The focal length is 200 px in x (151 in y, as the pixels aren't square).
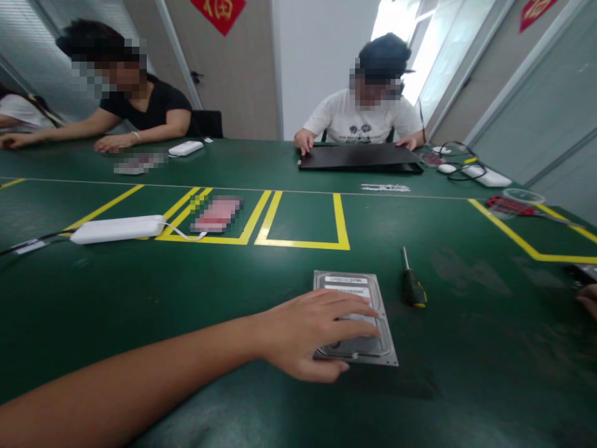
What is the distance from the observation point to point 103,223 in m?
0.416

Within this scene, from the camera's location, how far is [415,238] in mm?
417

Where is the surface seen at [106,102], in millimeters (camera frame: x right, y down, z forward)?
(-960, -809, 1006)

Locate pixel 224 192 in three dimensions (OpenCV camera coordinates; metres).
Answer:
(-0.218, -0.126, 0.587)

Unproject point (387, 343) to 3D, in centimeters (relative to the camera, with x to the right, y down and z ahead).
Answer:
(10.8, 19.2, 23.1)

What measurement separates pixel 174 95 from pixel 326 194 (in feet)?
3.677

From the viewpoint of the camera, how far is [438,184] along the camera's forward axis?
0.636 metres

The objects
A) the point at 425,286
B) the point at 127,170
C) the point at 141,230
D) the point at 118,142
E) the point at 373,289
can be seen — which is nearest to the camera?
the point at 373,289

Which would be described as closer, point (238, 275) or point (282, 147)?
point (238, 275)

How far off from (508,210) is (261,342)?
27.00 inches

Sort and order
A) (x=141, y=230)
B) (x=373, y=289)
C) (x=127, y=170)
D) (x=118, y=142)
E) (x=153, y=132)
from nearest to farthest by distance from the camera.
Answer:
(x=373, y=289)
(x=141, y=230)
(x=127, y=170)
(x=118, y=142)
(x=153, y=132)

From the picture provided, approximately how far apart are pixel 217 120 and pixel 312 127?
75.6 cm

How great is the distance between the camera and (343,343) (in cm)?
23.3

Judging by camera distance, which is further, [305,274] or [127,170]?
[127,170]

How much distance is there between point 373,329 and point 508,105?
3.458 metres

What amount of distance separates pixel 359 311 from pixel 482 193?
0.656 meters

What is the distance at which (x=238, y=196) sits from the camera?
575 millimetres

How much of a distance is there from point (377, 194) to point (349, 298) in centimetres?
44.1

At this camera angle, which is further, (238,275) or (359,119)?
(359,119)

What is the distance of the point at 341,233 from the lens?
43.5 centimetres

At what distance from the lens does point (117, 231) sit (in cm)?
41.0

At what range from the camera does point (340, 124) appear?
1011mm

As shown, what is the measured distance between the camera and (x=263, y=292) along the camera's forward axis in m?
0.320
